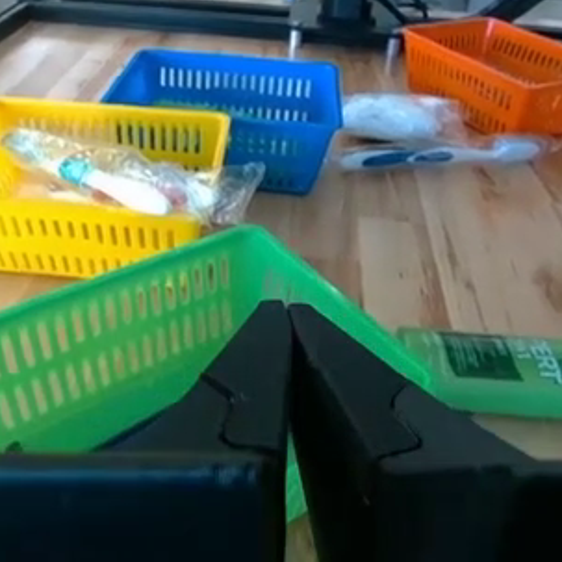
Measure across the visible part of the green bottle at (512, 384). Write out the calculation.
Physical size ≈ 3.3 cm
Edge pixels: (510, 414), (516, 338)
Size in pixels = √((516 − 510)² + (414 − 338)²) = 76 px
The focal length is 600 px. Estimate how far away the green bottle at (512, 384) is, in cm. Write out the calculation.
Depth = focal length × physical size ÷ size in pixels = 600 × 3.3 ÷ 76 = 26.1 cm
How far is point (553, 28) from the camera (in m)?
0.701
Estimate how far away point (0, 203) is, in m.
0.289
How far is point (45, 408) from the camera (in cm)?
24.3
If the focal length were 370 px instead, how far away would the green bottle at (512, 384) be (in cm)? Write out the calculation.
Depth = focal length × physical size ÷ size in pixels = 370 × 3.3 ÷ 76 = 16.1 cm
